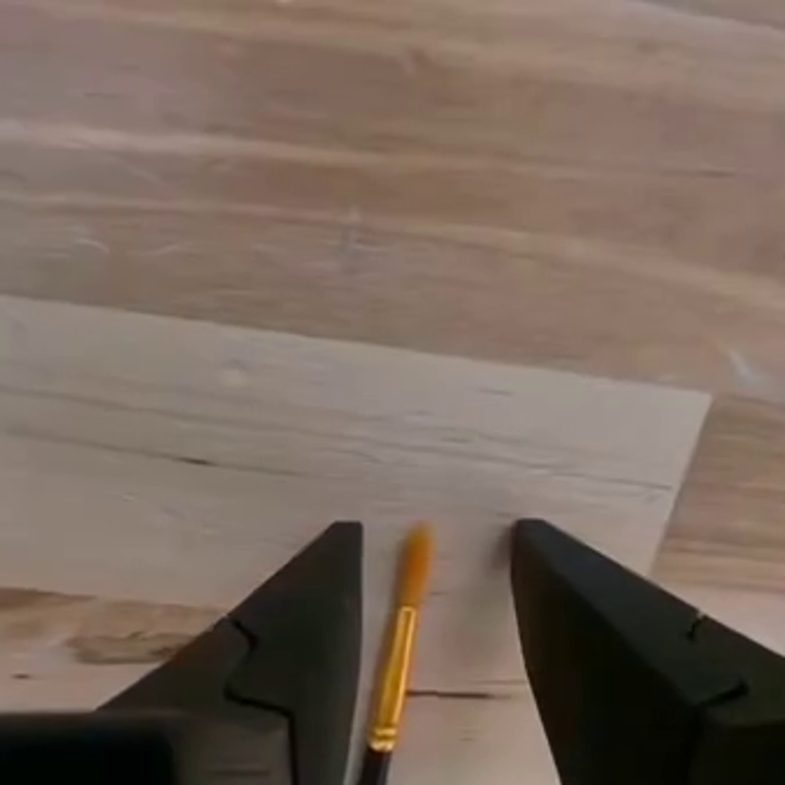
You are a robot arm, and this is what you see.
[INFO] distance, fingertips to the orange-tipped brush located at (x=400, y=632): 2 cm
